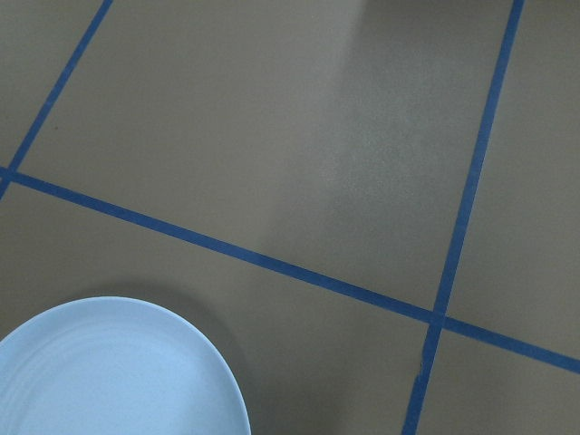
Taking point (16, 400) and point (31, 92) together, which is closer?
point (16, 400)

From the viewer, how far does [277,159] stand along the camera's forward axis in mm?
376

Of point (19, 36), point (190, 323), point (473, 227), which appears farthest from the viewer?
point (19, 36)

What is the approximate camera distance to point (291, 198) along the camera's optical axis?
36.7 centimetres

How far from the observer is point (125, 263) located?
0.357m

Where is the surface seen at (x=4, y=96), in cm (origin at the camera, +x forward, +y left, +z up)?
(40.6, 27.8, 11.6)

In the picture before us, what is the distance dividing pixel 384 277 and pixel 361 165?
0.100 m

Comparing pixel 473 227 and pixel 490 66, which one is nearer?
pixel 473 227

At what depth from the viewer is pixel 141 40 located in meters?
0.416

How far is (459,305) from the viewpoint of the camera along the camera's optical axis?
0.336 metres

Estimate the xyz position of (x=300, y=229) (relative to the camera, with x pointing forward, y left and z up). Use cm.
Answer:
(35.9, -0.8, -1.2)

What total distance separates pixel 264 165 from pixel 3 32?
31.0 centimetres

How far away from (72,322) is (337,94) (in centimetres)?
29.8

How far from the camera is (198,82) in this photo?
401 mm

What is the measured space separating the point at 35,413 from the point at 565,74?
53.6cm

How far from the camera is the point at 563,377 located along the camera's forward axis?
1.045 feet

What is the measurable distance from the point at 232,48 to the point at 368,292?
0.265 m

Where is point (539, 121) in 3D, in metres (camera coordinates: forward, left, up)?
(0.374, -0.222, 0.084)

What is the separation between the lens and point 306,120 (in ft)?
1.262

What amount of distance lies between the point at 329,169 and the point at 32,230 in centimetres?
26.8

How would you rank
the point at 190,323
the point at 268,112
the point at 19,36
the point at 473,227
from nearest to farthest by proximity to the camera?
the point at 190,323, the point at 473,227, the point at 268,112, the point at 19,36

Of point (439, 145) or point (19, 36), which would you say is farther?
point (19, 36)

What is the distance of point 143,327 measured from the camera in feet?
1.086
